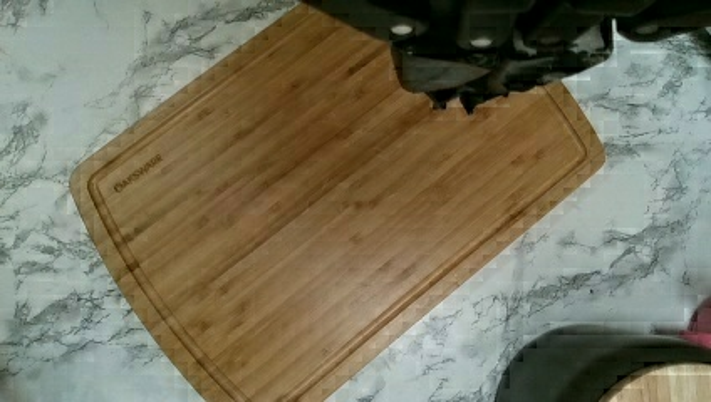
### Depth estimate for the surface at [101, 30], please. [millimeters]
499 mm

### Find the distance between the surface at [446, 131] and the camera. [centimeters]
47 cm

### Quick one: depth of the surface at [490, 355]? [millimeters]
452 mm

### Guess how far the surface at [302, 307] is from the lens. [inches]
17 in

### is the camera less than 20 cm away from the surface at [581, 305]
no

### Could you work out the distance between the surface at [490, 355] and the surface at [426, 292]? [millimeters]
79 mm

